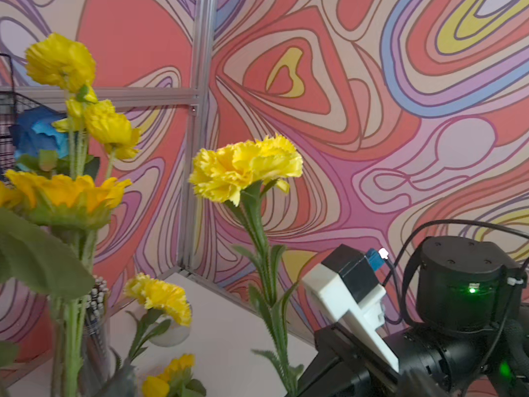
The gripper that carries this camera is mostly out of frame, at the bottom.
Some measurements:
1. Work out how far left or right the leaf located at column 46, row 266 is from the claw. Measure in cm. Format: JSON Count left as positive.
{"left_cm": 16.8}
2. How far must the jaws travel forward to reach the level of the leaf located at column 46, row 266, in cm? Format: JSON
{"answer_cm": 14.0}
